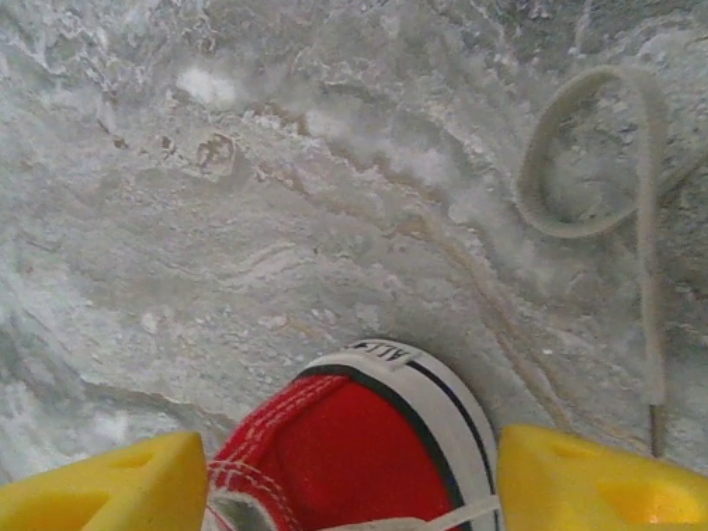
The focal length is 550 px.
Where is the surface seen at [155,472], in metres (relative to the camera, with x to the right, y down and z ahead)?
(-0.027, 0.029, 0.076)

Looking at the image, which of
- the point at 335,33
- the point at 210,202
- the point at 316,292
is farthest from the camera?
the point at 210,202

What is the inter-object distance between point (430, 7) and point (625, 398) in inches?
4.34

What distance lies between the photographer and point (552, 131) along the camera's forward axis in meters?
0.131

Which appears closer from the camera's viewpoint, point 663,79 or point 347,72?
point 663,79

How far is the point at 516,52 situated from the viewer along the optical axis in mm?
132

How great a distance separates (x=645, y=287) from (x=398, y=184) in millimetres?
70

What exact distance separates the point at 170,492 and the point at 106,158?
20.9cm

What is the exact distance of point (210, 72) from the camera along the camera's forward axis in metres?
0.196

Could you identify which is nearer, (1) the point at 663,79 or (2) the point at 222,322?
(1) the point at 663,79

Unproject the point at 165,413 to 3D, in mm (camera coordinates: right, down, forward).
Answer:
(-90, 70, 260)

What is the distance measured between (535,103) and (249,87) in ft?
0.326

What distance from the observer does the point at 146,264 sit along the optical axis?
24.5 centimetres

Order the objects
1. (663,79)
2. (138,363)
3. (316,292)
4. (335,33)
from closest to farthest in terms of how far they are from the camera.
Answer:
(663,79) < (335,33) < (316,292) < (138,363)

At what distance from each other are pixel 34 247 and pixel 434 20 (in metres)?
0.270

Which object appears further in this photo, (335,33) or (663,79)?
(335,33)

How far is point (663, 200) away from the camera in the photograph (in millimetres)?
120

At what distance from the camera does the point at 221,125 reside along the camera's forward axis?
0.650 ft

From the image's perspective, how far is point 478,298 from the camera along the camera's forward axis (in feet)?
0.498

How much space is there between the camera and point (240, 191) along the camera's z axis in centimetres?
19.9

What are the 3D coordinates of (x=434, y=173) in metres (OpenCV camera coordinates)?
(0.022, -0.026, 0.152)

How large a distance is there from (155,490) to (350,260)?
111mm

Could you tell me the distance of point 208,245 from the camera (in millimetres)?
216
